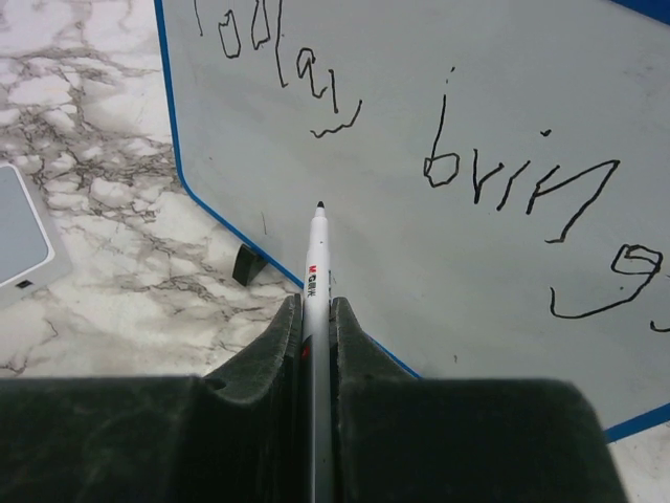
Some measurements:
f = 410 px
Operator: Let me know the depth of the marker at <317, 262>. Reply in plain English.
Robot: The depth is 0.156 metres.
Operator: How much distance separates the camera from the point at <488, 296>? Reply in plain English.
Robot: Close to 0.178 metres.
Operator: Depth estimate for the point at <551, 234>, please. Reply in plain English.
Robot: 0.144 metres or so.
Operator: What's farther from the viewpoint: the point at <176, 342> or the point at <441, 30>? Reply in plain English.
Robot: Probably the point at <176, 342>.
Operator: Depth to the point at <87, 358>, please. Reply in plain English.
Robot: 0.272 metres from the camera.
